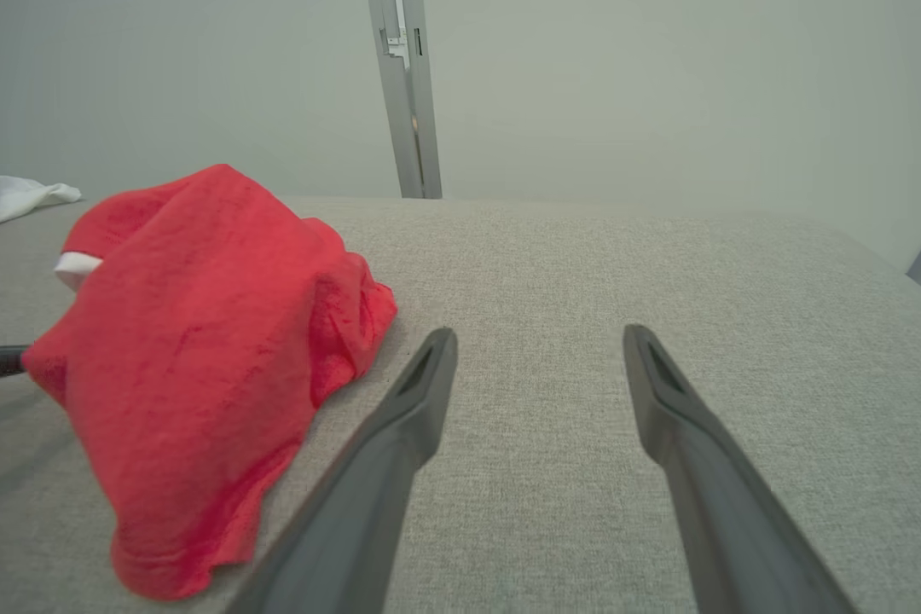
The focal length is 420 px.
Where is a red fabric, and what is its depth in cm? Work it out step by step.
Location: (228, 318)
Endpoints: (102, 487), (280, 203)
Span in the image = sqrt((280 - 102)**2 + (487 - 203)**2) = 335 px
Physical span ~ 14.1 cm
Depth = focal length * physical span / span in the image = 420 * 14.1 / 335 = 17.7 cm
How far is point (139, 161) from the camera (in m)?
0.726
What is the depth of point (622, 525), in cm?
17.5
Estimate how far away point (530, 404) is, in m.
0.219
